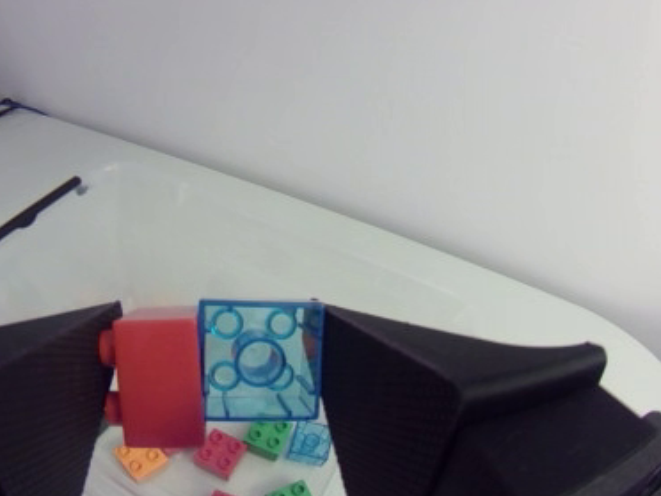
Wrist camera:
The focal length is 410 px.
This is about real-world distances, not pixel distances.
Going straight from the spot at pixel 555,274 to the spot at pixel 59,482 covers 0.62 m.
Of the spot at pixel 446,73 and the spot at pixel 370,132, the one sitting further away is the spot at pixel 370,132.
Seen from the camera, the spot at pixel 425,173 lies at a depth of 0.52 m.
